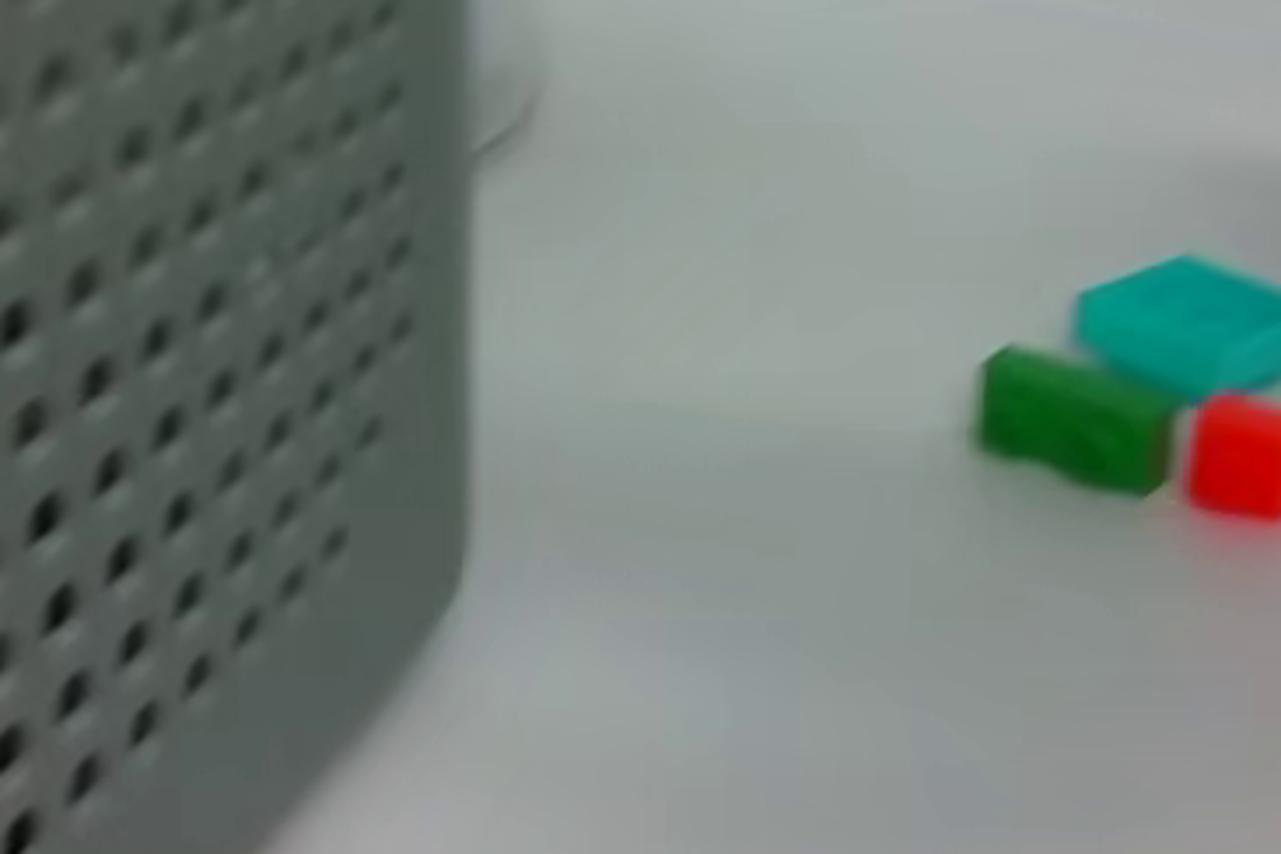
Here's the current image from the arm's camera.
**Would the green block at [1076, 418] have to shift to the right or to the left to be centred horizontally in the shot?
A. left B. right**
A

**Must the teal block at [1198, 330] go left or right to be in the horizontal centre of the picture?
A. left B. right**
A

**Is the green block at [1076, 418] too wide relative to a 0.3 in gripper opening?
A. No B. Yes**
B

